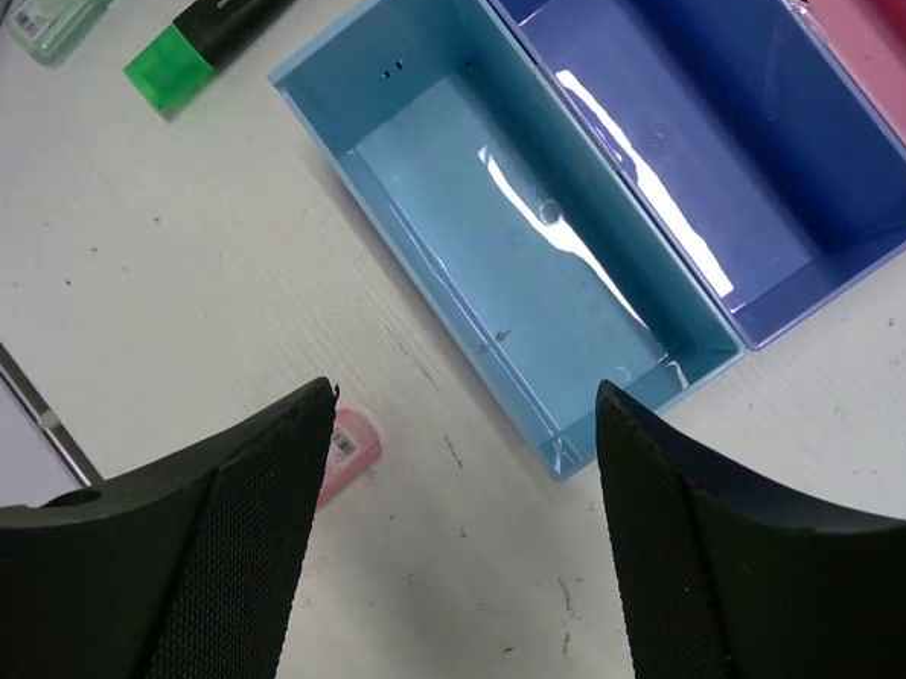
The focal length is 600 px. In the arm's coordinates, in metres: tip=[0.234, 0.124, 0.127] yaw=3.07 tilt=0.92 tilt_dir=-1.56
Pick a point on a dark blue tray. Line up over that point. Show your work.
Dark blue tray: at (655, 90)
Spot straight below the gripper: (482, 381)
Gap right in the picture ≈ 0.066 m
Gap up in the picture ≈ 0.122 m
Picture right, in the arm's axes = (cos(yaw), sin(yaw)) = (cos(3.07), sin(3.07)) = (-0.997, 0.072)
Picture up, in the arm's axes = (-sin(yaw), cos(yaw)) = (-0.072, -0.997)
Move = gap right × picture right + gap up × picture up = 0.066 × (-0.997, 0.072) + 0.122 × (-0.072, -0.997) = (-0.075, -0.117) m
Target = tip + move = (0.234, 0.124) + (-0.075, -0.117) = (0.159, 0.007) m
Distance to move = √((-0.075)² + (-0.117)²) = 0.139 m
Lined up before moving (within 0.02 m)? 0.139 ≥ 0.02, so no
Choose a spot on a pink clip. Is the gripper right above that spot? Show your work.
Pink clip: at (347, 452)
Spot straight below the gripper: (482, 381)
Gap right in the picture ≈ -0.065 m
Gap up in the picture ≈ -0.036 m
Picture right, in the arm's axes = (cos(yaw), sin(yaw)) = (cos(3.07), sin(3.07)) = (-0.997, 0.072)
Picture up, in the arm's axes = (-sin(yaw), cos(yaw)) = (-0.072, -0.997)
Move = gap right × picture right + gap up × picture up = -0.065 × (-0.997, 0.072) + (-0.036) × (-0.072, -0.997) = (0.067, 0.031) m
Target = tip + move = (0.234, 0.124) + (0.067, 0.031) = (0.301, 0.155) m
Distance to move = √(0.067² + 0.031²) = 0.074 m
Lined up (within 0.02 m)? 0.074 ≥ 0.02, so no
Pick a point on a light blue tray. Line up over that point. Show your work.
Light blue tray: at (457, 165)
Spot straight below the gripper: (482, 381)
Gap right in the picture ≈ -0.019 m
Gap up in the picture ≈ 0.092 m
Picture right, in the arm's axes = (cos(yaw), sin(yaw)) = (cos(3.07), sin(3.07)) = (-0.997, 0.072)
Picture up, in the arm's axes = (-sin(yaw), cos(yaw)) = (-0.072, -0.997)
Move = gap right × picture right + gap up × picture up = -0.019 × (-0.997, 0.072) + 0.092 × (-0.072, -0.997) = (0.012, -0.093) m
Target = tip + move = (0.234, 0.124) + (0.012, -0.093) = (0.246, 0.031) m
Distance to move = √(0.012² + (-0.093)²) = 0.094 m
Lined up before moving (within 0.02 m)? 0.094 ≥ 0.02, so no
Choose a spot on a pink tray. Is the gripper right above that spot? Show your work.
Pink tray: at (897, 0)
Spot straight below the gripper: (482, 381)
Gap right in the picture ≈ 0.160 m
Gap up in the picture ≈ 0.153 m
Picture right, in the arm's axes = (cos(yaw), sin(yaw)) = (cos(3.07), sin(3.07)) = (-0.997, 0.072)
Picture up, in the arm's axes = (-sin(yaw), cos(yaw)) = (-0.072, -0.997)
Move = gap right × picture right + gap up × picture up = 0.160 × (-0.997, 0.072) + 0.153 × (-0.072, -0.997) = (-0.171, -0.141) m
Target = tip + move = (0.234, 0.124) + (-0.171, -0.141) = (0.063, -0.017) m
Distance to move = √((-0.171)² + (-0.141)²) = 0.222 m
Lined up (within 0.02 m)? 0.222 ≥ 0.02, so no
